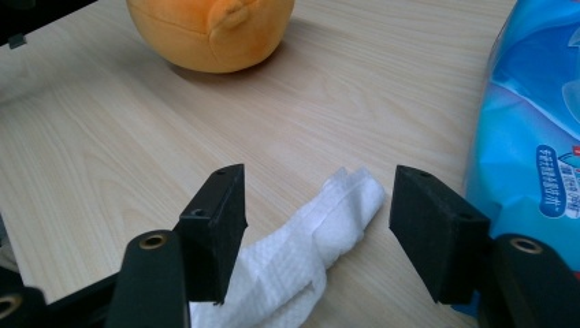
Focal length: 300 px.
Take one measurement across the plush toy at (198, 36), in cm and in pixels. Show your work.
Real size ~ 11.7 cm
Endpoints: (142, 36), (282, 36)
Size in pixels = 282 - 142 = 140 px
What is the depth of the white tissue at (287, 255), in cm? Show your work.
Real size ~ 3.9 cm
Endpoints: (267, 237), (324, 290)
Size in pixels = sqrt((324 - 267)**2 + (290 - 237)**2) = 78 px
Depth = focal length * real size / size in pixels = 300 * 3.9 / 78 = 15.0 cm
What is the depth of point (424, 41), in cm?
26.2
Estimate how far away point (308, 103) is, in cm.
23.8
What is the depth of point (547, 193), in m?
0.097
